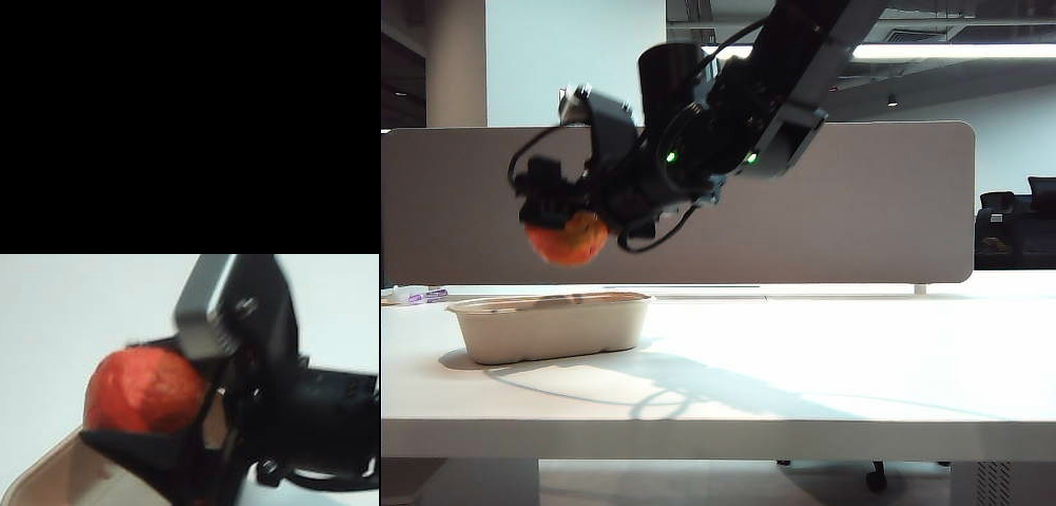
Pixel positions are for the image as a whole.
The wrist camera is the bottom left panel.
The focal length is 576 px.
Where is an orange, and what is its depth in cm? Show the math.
Location: (143, 390)
Edges: (143, 433), (148, 345)
Apparent size = √((148 − 143)² + (433 − 345)²) = 88 px
Real size ≈ 5.2 cm
Distance from the camera = focal length × real size / apparent size = 576 × 5.2 / 88 = 34.0 cm
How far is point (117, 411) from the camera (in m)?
0.318
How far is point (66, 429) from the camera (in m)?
0.475
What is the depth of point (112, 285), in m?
0.567
